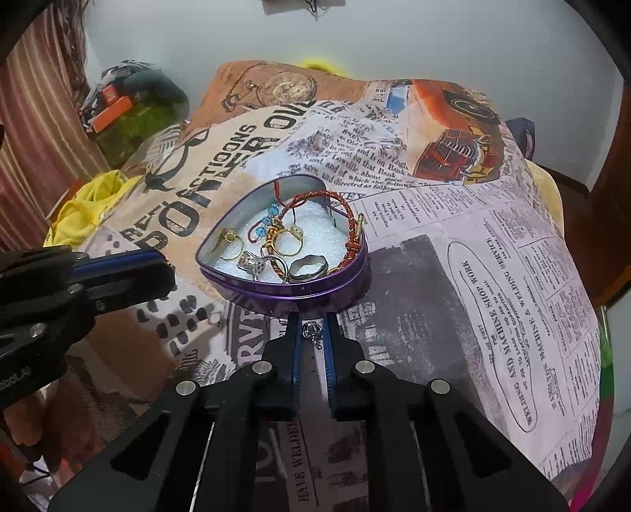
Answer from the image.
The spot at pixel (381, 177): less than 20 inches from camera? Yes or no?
Yes
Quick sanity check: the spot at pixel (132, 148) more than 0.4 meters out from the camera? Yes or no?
Yes
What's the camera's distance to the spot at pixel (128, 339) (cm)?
12.2 centimeters
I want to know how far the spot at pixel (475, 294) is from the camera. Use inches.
4.8 inches
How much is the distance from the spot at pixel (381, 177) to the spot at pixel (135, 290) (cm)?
21.4 centimeters
